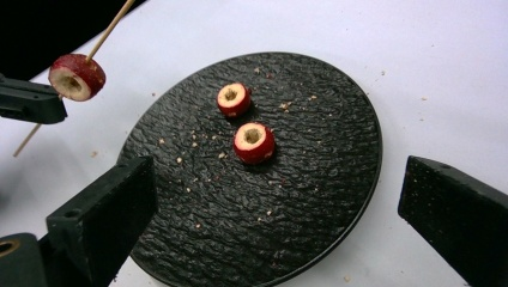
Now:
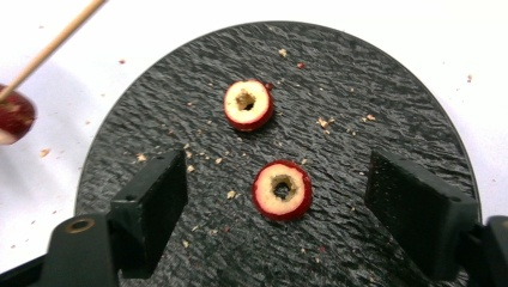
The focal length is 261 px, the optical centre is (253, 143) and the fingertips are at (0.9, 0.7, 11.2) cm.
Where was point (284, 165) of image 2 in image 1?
[253, 123]
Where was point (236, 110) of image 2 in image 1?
[225, 101]
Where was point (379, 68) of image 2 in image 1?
[317, 69]
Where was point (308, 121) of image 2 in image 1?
[274, 107]
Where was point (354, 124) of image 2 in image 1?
[303, 104]
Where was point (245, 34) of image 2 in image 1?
[233, 63]
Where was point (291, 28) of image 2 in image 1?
[261, 55]
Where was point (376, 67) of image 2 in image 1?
[315, 69]
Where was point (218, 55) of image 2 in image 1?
[216, 77]
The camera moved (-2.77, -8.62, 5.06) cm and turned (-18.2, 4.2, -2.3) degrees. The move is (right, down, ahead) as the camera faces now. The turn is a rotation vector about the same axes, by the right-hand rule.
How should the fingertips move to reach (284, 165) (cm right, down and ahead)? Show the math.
In image 1: (253, 123)
Lens distortion: small
With the camera's turn undone = (253, 123) rotated by (18.2, -4.2, 2.3) degrees = (236, 34)
Disparity in y = 34 - 165 = -131 px
Pixels from centre = 34 - 143 = -109 px
Depth = (focal length * move down - pixels from centre * move ahead) / disparity = (261 * (-8.62) - (-109) * 5.06) / (-131) = (-2249.82 - (-551.54)) / (-131) = -1698.28 / (-131) = 13.0 cm
Right of the camera = (x - centre x) * depth / focal length = (284 - 253) * 13.0 / 261 = 1.5 cm
Down from the camera = (y - centre y) * depth / focal length = (165 - 143) * 13.0 / 261 = 1.1 cm
From the fingertips = (right, down, depth) - fingertips = (1.5, 1.1, 13.0) - (0.9, 0.7, 11.2) = (0.6, 0.4, 1.8) cm
Between the fingers? no
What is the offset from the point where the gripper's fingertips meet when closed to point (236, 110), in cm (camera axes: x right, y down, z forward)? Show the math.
In image 1: (225, 101)
Lens distortion: small
With the camera's turn undone = (225, 101) rotated by (18.2, -4.2, 2.3) degrees = (205, 5)
Disparity in y = 5 - 110 = -105 px
Pixels from centre = 5 - 143 = -138 px
Depth = (focal length * move down - pixels from centre * move ahead) / disparity = (261 * (-8.62) - (-138) * 5.06) / (-105) = (-2249.82 - (-698.28)) / (-105) = -1551.54 / (-105) = 14.8 cm
Right of the camera = (x - centre x) * depth / focal length = (236 - 253) * 14.8 / 261 = -1.0 cm
Down from the camera = (y - centre y) * depth / focal length = (110 - 143) * 14.8 / 261 = -1.9 cm
From the fingertips = (right, down, depth) - fingertips = (-1.0, -1.9, 14.8) - (0.9, 0.7, 11.2) = (-1.9, -2.6, 3.6) cm
Between the fingers? no
